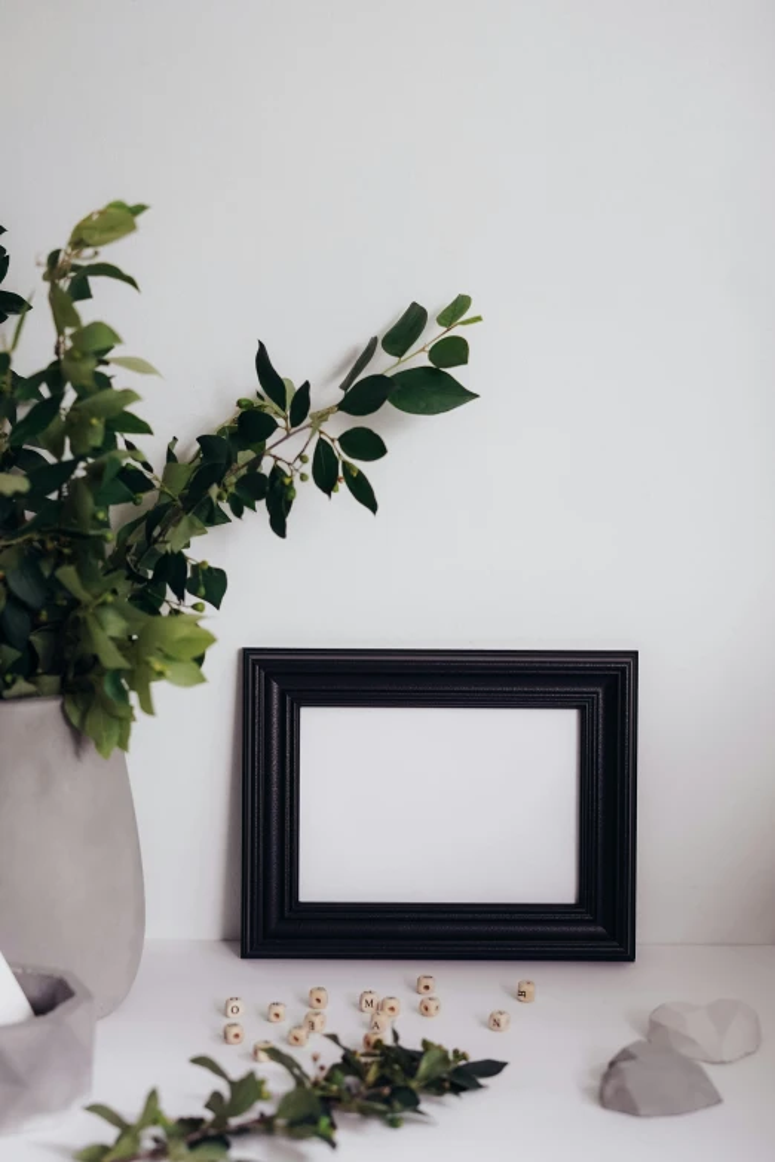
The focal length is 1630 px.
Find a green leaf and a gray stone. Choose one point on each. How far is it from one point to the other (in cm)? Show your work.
Green leaf: at (428, 392), depth ≈ 97.0 cm
Gray stone: at (655, 1082), depth ≈ 83.9 cm
Offset in the image plane ≈ 38.8 cm
Depth offset = 97.0 − 83.9 = 13.1 cm
Distance = √(offset in the image plane² + depth offset²) = √(38.8² + 13.1²) = 41.0 cm
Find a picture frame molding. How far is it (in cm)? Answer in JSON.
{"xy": [434, 919], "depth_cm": 100.9}
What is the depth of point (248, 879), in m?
1.01
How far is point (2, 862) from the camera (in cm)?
88.8
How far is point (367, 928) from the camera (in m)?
1.01
